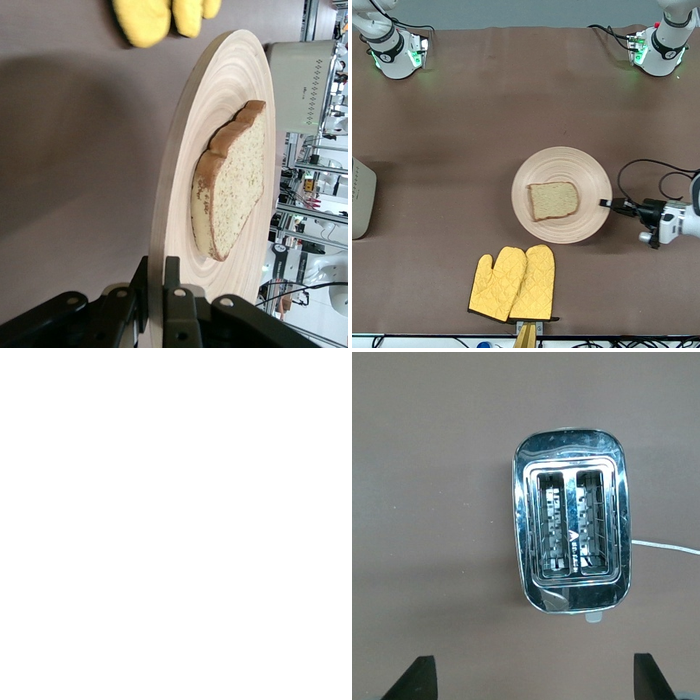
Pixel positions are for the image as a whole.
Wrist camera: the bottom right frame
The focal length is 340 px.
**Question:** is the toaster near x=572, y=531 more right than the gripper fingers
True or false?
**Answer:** true

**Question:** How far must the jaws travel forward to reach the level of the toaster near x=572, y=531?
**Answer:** 28.5cm

